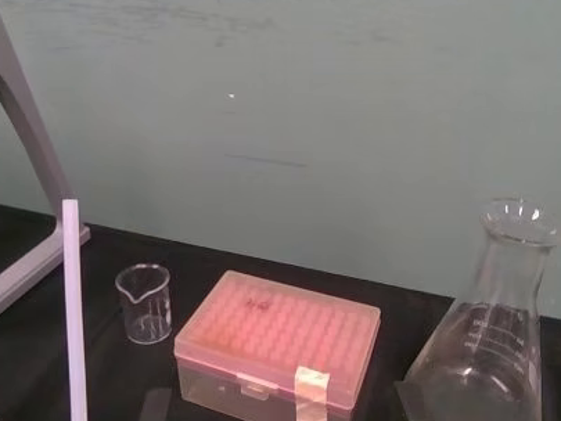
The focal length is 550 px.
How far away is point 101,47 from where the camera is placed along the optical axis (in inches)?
29.41

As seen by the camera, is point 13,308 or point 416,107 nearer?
point 13,308

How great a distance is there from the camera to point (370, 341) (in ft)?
1.143

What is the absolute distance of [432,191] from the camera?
706mm

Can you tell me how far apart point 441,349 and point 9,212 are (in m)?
0.456

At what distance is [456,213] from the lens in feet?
2.331

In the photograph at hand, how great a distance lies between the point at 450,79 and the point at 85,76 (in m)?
0.501

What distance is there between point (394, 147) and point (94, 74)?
432mm

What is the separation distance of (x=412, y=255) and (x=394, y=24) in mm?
310

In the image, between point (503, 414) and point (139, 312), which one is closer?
point (503, 414)

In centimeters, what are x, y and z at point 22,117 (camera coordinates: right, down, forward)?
(-20.4, -7.4, 42.0)

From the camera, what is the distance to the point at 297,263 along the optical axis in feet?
2.713

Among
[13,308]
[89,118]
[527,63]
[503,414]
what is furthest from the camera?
[89,118]

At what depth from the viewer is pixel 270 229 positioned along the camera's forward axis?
2.661 ft

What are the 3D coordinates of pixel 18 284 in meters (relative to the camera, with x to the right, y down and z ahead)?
(-0.219, 0.062, 0.443)

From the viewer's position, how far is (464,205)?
70.2 cm

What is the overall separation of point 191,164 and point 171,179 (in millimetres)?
48

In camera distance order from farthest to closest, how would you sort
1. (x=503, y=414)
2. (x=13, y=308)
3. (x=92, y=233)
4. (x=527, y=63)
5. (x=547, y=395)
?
(x=527, y=63)
(x=92, y=233)
(x=13, y=308)
(x=547, y=395)
(x=503, y=414)

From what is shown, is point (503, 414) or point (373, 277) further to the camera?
point (373, 277)

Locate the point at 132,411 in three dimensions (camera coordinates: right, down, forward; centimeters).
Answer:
(-9.8, 13.4, 35.5)

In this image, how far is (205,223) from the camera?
2.760 feet

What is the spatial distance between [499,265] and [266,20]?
472mm

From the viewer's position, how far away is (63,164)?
868 millimetres
